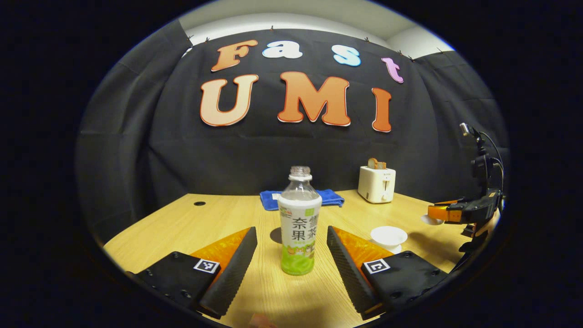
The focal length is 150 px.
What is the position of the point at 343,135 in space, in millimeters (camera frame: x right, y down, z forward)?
(272, -182, 715)

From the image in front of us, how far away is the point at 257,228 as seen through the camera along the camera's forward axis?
1.248ft

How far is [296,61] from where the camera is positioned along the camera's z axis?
0.618m

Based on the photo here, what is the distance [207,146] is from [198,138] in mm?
75

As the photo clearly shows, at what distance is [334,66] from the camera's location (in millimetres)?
639

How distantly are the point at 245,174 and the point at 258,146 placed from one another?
17.3 centimetres

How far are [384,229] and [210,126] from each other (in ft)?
2.692

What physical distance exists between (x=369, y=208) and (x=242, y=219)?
1.609ft

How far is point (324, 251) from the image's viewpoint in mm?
275

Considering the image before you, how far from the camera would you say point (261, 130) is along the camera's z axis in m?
0.662

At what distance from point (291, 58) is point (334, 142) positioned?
613mm

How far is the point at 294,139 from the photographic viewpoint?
0.688 metres

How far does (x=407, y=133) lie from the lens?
2.496ft

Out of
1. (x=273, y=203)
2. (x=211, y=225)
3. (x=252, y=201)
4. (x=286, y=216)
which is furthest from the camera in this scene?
(x=252, y=201)

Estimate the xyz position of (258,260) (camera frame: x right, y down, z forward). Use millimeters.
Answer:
(-69, 220, 237)

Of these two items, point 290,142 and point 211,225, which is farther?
point 290,142

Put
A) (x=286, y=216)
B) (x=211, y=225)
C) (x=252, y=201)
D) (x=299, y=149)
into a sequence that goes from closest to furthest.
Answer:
1. (x=286, y=216)
2. (x=211, y=225)
3. (x=252, y=201)
4. (x=299, y=149)

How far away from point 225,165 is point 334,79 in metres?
0.776

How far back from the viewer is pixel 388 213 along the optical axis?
452 millimetres

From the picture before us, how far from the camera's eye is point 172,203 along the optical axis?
466 mm

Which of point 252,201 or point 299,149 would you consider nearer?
point 252,201

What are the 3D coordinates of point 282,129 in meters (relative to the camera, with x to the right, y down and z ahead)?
(-0.043, -0.199, 0.670)
